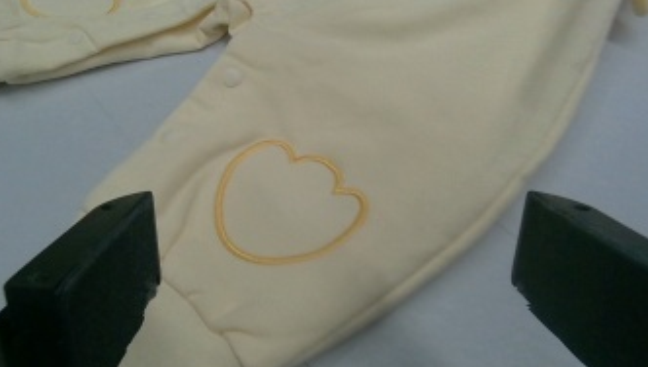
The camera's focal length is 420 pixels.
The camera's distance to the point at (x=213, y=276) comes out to 156 mm.
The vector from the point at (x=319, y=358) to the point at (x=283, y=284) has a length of 29 mm.
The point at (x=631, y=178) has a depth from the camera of 186 mm.
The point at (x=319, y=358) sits 151 mm from the camera.
